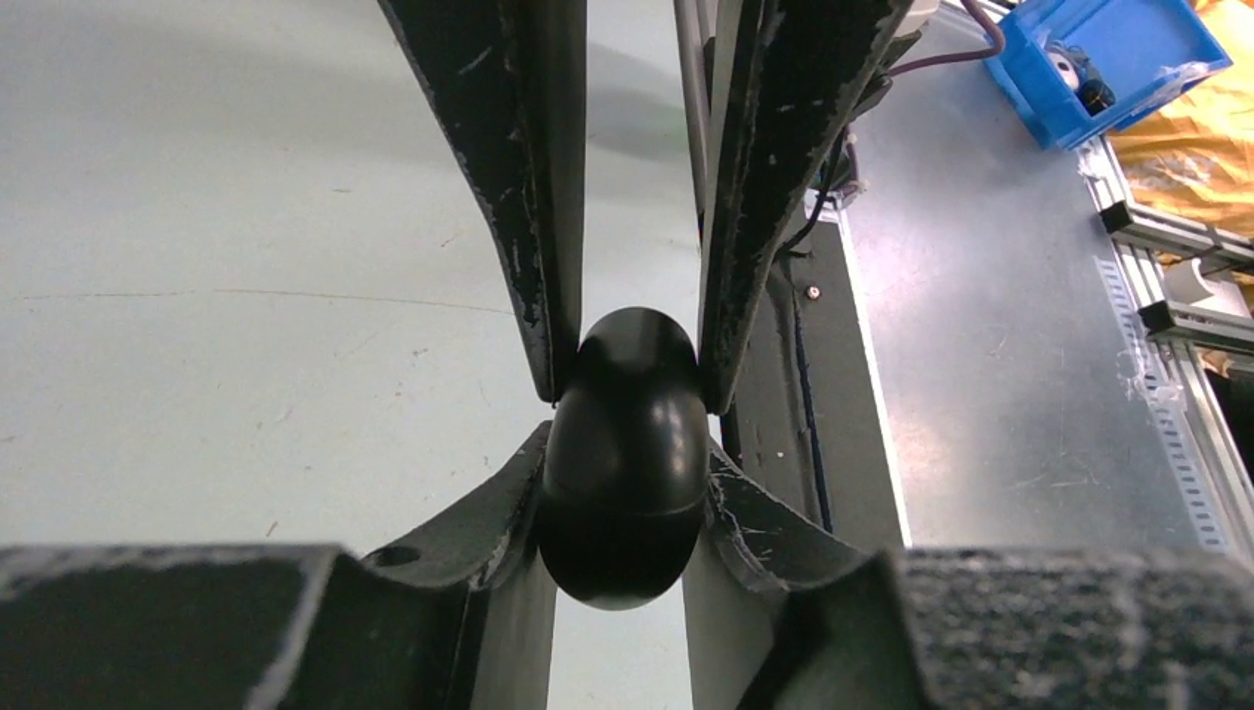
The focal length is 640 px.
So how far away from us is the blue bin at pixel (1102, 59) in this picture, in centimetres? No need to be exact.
76 centimetres
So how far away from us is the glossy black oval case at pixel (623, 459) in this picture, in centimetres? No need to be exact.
9 centimetres
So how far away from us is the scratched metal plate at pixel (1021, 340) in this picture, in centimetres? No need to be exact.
55 centimetres
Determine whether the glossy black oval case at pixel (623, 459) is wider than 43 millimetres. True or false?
false
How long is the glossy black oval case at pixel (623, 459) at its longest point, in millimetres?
49 millimetres
